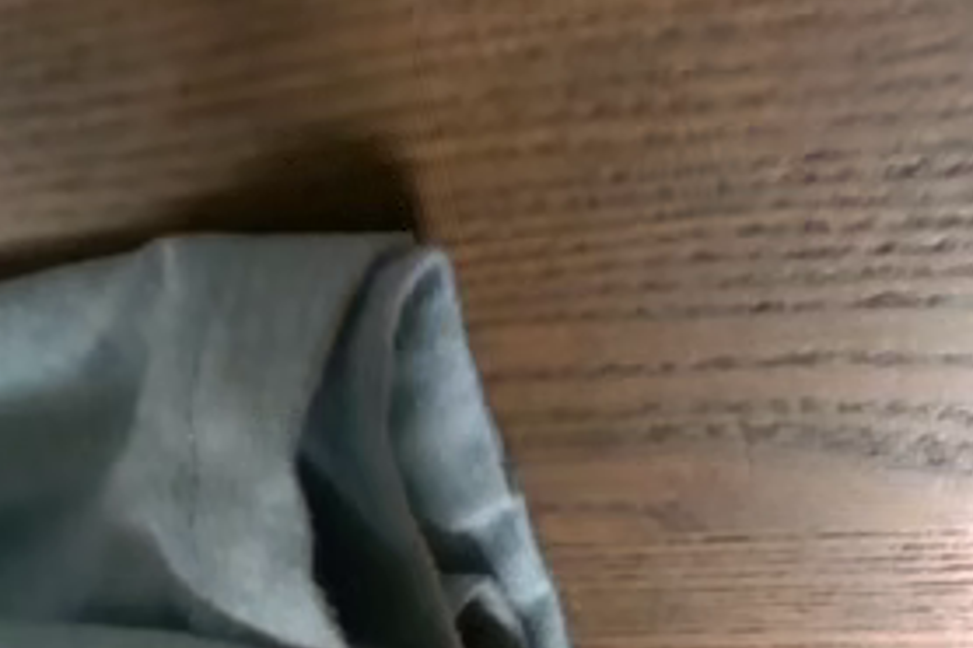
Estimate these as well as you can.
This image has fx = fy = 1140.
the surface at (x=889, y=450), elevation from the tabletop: 0.0 centimetres.
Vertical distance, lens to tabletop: 10.4 centimetres.
